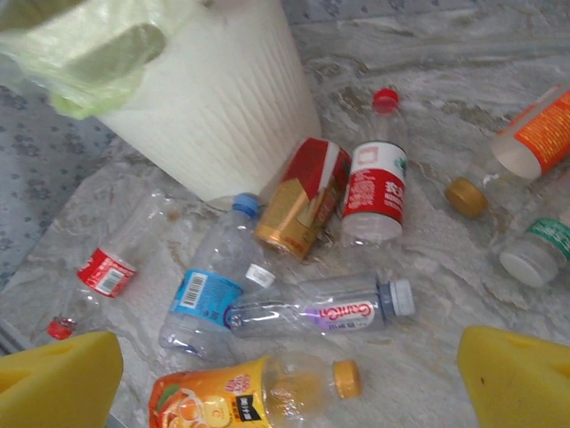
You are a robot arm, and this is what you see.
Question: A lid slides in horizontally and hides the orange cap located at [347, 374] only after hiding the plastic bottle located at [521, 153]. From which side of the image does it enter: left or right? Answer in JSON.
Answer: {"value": "right"}

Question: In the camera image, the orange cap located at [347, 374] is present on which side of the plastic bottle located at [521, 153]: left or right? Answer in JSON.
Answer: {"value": "left"}

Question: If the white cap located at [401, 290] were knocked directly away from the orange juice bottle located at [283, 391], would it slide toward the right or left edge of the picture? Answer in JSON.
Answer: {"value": "right"}

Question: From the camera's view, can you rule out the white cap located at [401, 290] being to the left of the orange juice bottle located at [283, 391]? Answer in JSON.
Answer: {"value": "yes"}

